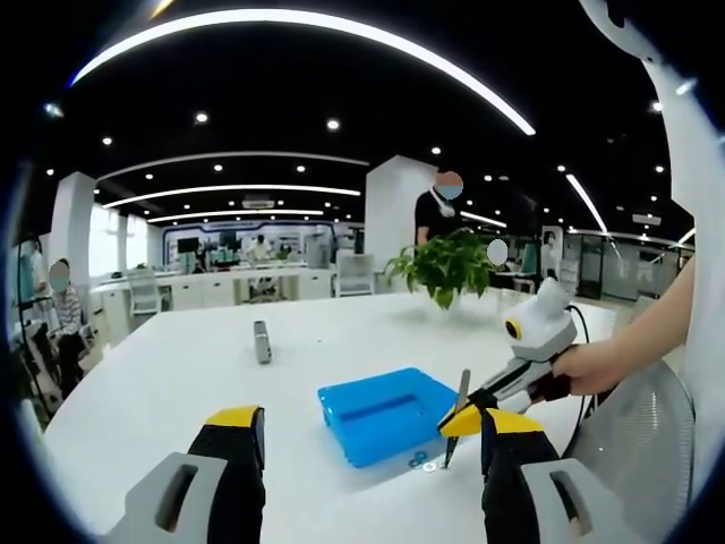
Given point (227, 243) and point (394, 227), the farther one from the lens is point (227, 243).
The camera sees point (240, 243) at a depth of 15.5 feet.
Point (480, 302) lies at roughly 4.0 feet from the camera.
